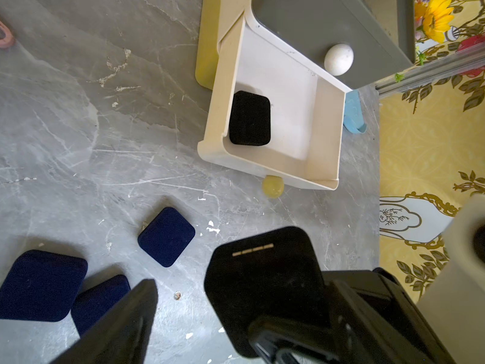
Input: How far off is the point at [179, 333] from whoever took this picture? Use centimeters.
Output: 28.9
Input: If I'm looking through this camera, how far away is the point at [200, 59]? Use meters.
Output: 0.301
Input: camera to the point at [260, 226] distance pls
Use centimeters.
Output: 38.1
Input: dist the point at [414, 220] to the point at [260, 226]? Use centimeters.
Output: 56.5
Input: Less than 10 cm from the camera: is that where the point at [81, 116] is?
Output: No
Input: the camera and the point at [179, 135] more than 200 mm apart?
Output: Yes
